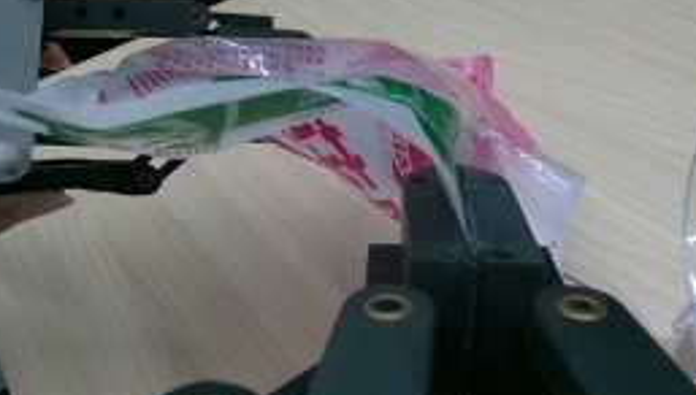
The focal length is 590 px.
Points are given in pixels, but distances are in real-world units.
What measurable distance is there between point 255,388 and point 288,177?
0.442ft

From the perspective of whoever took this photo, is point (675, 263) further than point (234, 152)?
No

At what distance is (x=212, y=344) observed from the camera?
0.286 m

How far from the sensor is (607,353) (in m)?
0.063

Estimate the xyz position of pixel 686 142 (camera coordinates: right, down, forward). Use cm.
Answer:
(19.8, -3.2, 32.5)

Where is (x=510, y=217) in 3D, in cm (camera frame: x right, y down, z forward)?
(2.5, 0.3, 9.0)

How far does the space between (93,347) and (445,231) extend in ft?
0.852

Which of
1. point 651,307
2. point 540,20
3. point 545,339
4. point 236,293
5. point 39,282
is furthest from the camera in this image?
point 540,20

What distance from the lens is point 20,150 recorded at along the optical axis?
0.125 m

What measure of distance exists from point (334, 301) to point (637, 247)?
0.152 meters

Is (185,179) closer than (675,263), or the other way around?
(675,263)

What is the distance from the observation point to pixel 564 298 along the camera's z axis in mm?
73

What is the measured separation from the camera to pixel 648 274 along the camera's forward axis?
0.881 feet

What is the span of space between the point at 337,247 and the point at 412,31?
22.2cm

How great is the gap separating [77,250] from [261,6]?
0.927 feet

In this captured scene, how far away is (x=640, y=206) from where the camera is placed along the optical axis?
0.298m

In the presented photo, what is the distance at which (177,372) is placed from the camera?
279 mm

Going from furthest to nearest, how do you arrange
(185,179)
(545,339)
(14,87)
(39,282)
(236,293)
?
(185,179) > (39,282) > (236,293) > (14,87) > (545,339)

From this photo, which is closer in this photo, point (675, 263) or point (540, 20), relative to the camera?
point (675, 263)

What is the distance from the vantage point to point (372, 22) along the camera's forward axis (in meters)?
0.479

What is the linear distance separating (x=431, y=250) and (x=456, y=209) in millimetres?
14

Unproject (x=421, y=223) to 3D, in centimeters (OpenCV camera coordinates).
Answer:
(1.1, 0.4, 8.9)

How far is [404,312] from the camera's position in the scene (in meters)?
0.073
